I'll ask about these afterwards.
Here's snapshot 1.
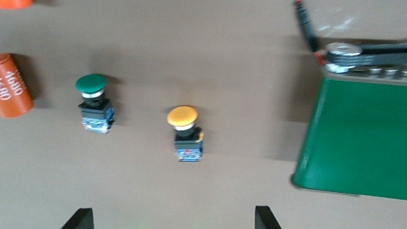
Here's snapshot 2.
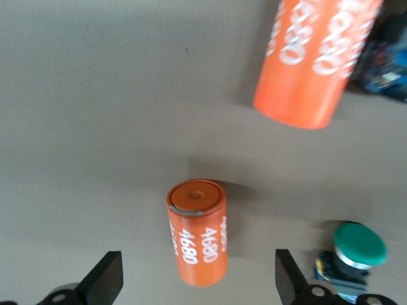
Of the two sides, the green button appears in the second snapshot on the right.
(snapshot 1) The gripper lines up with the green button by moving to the left.
